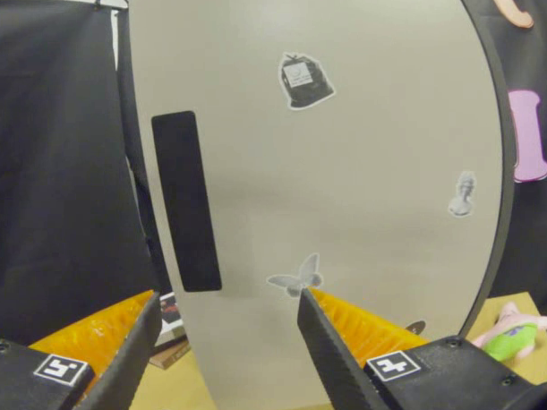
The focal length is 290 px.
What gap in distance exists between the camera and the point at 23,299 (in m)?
0.63

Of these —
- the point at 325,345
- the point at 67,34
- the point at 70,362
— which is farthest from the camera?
the point at 67,34

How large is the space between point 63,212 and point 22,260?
0.881ft

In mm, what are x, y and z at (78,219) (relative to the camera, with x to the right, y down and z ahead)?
(-516, 55, 641)

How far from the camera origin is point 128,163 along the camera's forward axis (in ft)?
2.54

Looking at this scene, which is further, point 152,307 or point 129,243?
point 129,243

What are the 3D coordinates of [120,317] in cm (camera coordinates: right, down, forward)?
(-6.8, 6.1, 11.0)

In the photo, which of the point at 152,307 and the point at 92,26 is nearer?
the point at 152,307

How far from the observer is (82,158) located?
63.1cm

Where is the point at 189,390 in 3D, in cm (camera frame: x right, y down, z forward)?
(-14.0, 41.9, 43.7)

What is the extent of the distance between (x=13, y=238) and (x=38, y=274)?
0.15 metres

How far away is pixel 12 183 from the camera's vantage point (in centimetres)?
60.1

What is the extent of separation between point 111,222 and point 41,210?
0.22 m

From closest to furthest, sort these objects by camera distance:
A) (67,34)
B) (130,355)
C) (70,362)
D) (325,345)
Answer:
(70,362) → (130,355) → (325,345) → (67,34)

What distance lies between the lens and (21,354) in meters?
0.06

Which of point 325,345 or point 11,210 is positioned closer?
point 325,345

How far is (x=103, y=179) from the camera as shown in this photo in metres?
0.68

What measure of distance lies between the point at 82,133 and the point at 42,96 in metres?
0.23

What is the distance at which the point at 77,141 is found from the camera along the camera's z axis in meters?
0.62

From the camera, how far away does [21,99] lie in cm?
57.4

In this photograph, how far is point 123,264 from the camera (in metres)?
0.76

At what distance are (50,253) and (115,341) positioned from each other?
31.40 inches

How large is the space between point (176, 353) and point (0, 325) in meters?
0.79
